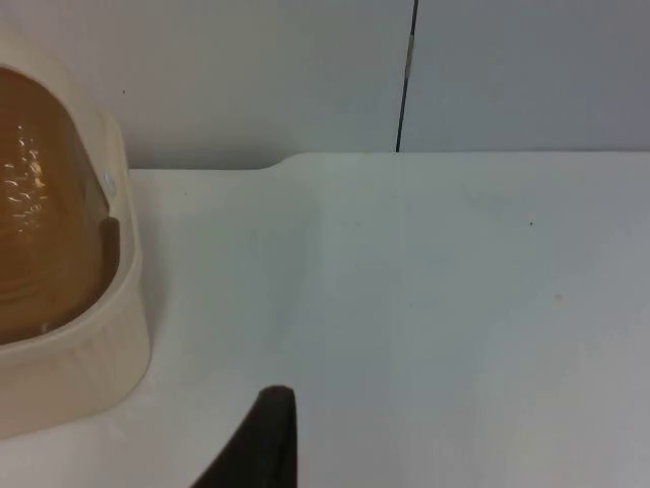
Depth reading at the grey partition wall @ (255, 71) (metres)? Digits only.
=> 0.642
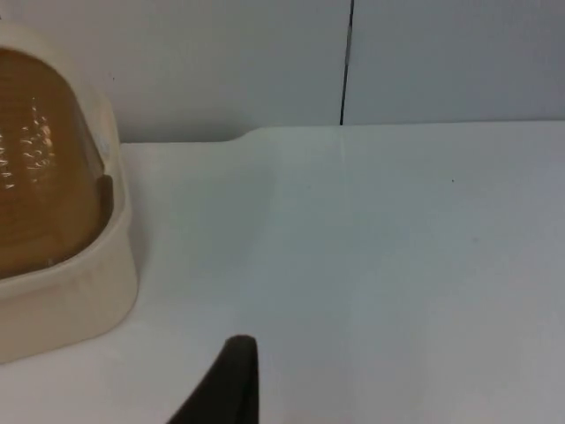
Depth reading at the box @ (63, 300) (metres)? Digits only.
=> 0.459
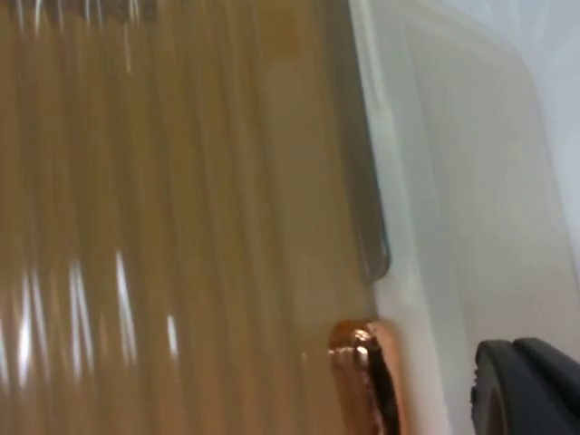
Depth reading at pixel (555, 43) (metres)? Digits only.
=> 0.236
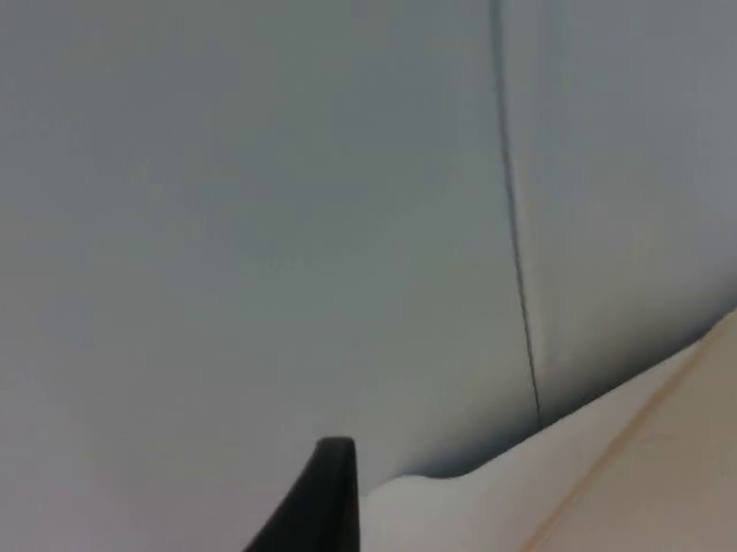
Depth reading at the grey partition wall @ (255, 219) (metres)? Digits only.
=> 0.332
